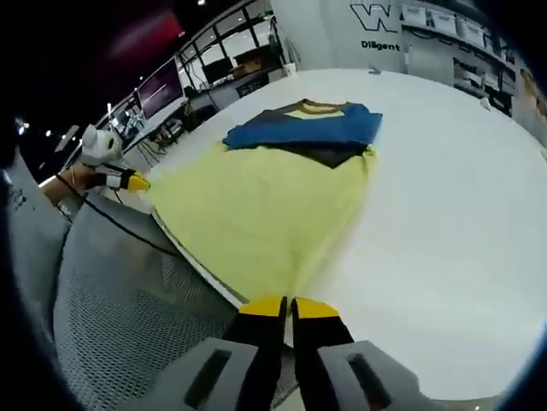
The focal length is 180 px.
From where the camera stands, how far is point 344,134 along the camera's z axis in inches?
10.65

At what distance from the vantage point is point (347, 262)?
163 mm

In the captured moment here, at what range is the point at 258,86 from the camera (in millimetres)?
1980

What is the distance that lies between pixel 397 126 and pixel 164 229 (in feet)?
1.600

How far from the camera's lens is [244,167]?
302 millimetres

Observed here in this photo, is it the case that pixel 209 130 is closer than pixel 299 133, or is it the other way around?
pixel 299 133

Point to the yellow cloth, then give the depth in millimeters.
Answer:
(256, 214), 224 millimeters

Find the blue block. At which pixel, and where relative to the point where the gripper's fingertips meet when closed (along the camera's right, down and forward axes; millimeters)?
[308, 128], offset (35, -218, 187)

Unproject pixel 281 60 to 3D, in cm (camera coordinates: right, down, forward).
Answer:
(-3.5, -220.1, 188.6)

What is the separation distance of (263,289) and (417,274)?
150 mm

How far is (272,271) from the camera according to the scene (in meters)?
0.169

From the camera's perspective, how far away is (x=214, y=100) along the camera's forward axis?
207.6 centimetres

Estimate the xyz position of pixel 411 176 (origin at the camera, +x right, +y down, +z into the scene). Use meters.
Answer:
(0.175, -0.052, 0.200)

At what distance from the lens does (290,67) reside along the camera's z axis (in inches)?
31.42

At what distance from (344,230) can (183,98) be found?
2.736 ft

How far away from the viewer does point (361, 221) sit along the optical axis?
18.4 cm

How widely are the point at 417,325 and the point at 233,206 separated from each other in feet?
0.855

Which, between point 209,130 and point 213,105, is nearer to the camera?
point 209,130

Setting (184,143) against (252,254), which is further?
(184,143)
